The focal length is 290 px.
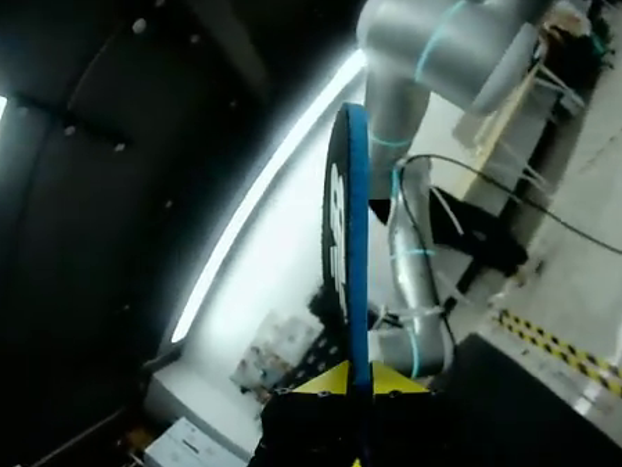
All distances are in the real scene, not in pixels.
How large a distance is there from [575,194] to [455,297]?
5.247 feet

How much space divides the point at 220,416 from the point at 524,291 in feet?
11.735

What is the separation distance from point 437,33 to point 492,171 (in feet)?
10.742

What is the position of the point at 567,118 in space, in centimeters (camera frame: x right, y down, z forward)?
(308.2, -154.6, 238.9)

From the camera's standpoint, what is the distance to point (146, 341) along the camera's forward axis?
10.899ft

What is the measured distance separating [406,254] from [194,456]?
3.309 meters

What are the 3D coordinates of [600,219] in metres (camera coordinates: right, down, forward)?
(1.860, -0.133, 1.206)

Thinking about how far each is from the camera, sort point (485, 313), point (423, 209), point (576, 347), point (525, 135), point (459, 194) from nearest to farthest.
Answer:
point (423, 209), point (576, 347), point (485, 313), point (459, 194), point (525, 135)

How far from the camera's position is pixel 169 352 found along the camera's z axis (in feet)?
11.531

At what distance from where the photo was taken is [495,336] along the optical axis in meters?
1.770

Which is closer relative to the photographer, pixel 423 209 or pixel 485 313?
pixel 423 209

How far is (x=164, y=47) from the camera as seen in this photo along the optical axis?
1.721 metres

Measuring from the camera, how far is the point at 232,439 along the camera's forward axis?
2726 millimetres

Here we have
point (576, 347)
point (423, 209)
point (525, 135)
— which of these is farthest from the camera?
point (525, 135)

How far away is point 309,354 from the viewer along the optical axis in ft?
9.085

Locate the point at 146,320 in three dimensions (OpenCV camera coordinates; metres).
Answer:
(-2.249, 1.092, 3.344)

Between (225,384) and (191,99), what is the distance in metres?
3.387

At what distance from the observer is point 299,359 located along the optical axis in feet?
9.530

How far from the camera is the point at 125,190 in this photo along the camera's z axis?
2.326 metres

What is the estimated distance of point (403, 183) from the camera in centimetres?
54.9

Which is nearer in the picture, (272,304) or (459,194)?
(459,194)

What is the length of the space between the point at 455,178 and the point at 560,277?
1772 millimetres

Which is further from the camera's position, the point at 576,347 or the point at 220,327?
the point at 220,327
